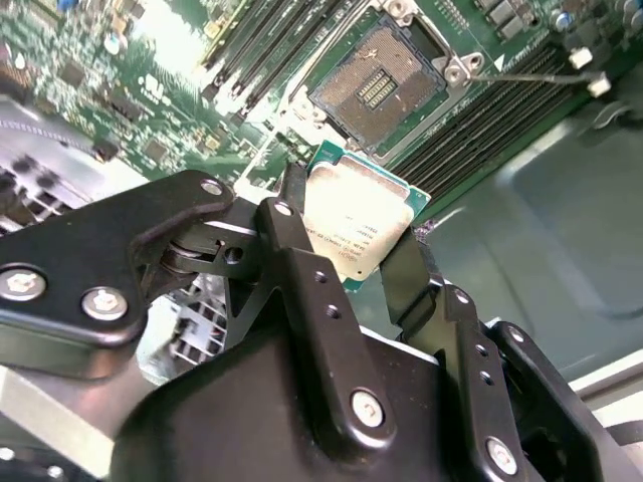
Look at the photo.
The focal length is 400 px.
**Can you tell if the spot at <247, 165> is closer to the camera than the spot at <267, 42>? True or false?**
false

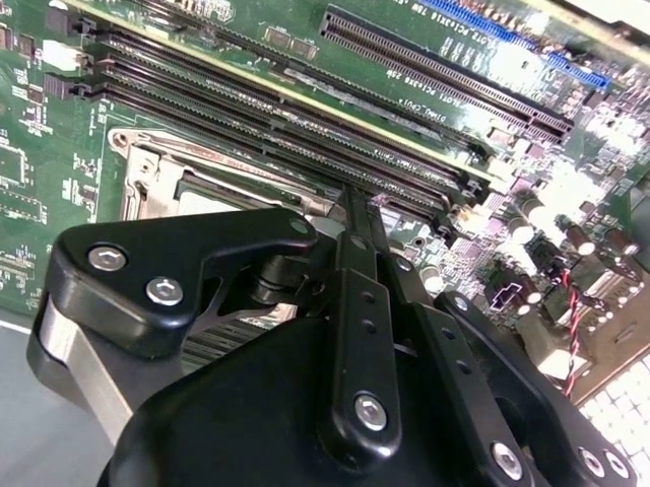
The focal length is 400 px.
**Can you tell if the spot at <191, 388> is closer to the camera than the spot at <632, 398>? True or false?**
true

